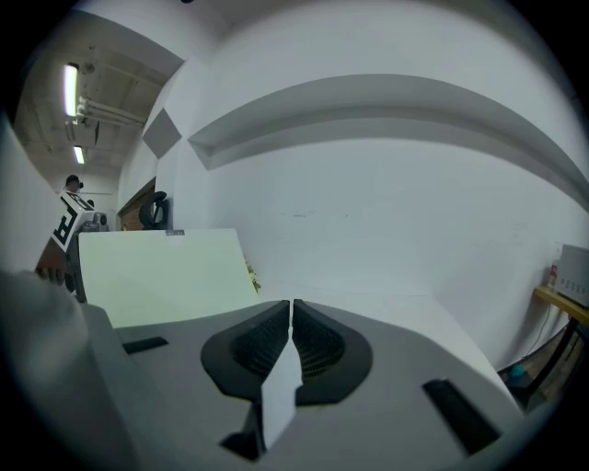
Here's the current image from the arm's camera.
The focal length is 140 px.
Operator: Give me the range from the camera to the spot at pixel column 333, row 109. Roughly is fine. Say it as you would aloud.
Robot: four hundred forty-one millimetres
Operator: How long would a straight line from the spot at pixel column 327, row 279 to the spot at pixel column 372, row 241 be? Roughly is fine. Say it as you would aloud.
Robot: two hundred sixteen millimetres
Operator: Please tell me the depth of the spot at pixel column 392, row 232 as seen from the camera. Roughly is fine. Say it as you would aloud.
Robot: four hundred eighteen millimetres
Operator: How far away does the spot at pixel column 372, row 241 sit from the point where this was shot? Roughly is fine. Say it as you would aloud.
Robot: four hundred forty-five millimetres
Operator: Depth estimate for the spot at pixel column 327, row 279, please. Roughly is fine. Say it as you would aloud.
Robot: five hundred ten millimetres
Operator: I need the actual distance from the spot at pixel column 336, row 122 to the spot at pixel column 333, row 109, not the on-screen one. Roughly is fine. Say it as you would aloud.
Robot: sixty-seven millimetres
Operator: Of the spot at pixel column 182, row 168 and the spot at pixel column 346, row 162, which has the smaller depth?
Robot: the spot at pixel column 346, row 162
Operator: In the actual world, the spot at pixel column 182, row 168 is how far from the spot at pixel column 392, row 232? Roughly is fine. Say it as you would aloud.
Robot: nine hundred ninety-four millimetres
